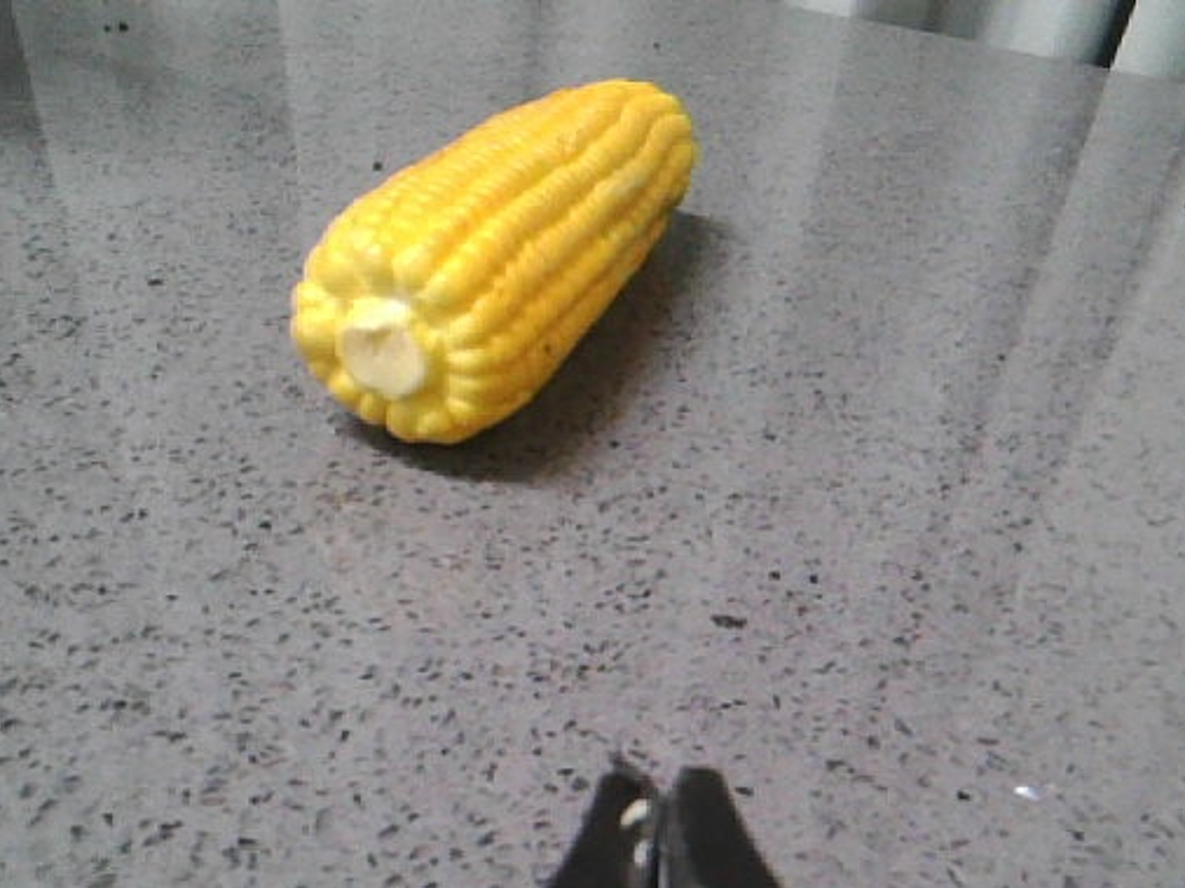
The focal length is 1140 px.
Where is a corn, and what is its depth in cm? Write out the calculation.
Position in the image: (453, 287)
Edge pixels: (407, 169), (595, 320)
Size in pixels = sqrt((595 - 407)**2 + (320 - 169)**2) = 241 px
Real size ~ 4.7 cm
Distance = focal length * real size / size in pixels = 1140 * 4.7 / 241 = 22.2 cm
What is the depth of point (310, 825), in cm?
15.8
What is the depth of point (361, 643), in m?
0.187
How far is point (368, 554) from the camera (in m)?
0.205
